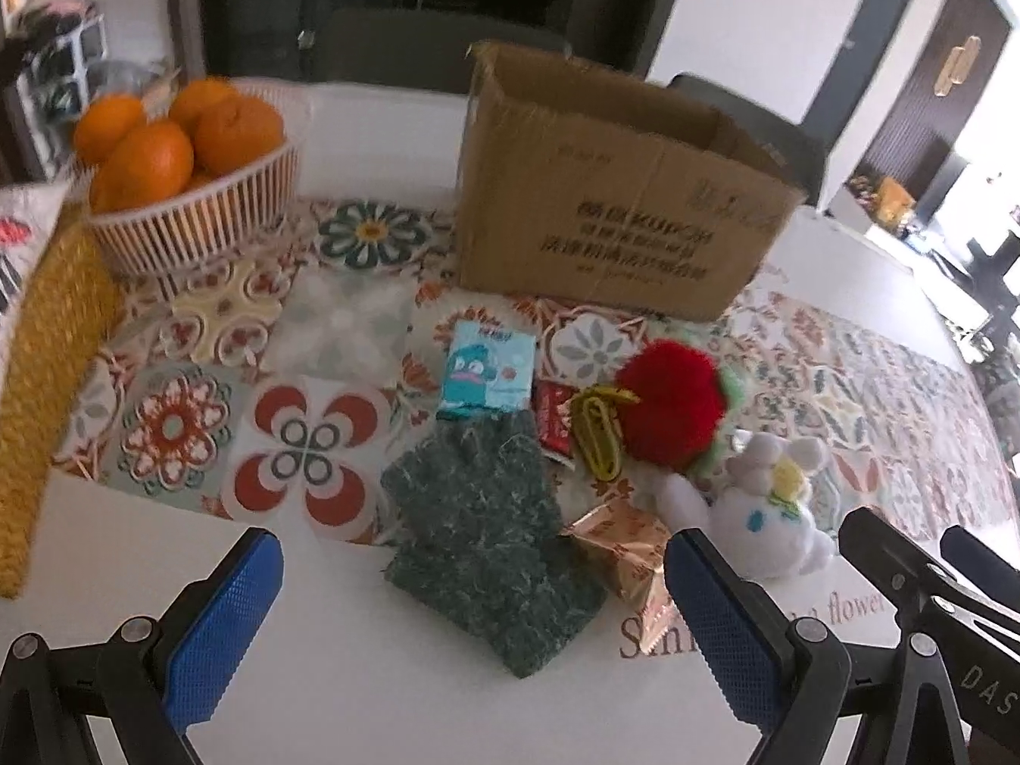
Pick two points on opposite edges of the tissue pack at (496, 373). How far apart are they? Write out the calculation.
Physical size ≈ 5.1 cm
Endpoints: (446, 365), (532, 380)
Size in the image = √((532 − 446)² + (380 − 365)²) = 87 px
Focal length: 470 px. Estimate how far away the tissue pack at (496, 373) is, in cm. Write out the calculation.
Depth = focal length × physical size ÷ size in the image = 470 × 5.1 ÷ 87 = 27.6 cm
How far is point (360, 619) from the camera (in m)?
0.21
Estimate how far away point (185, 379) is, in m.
0.27
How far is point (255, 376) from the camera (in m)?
0.28
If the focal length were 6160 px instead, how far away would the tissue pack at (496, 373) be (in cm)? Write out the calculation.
Depth = focal length × physical size ÷ size in the image = 6160 × 5.1 ÷ 87 = 361.1 cm
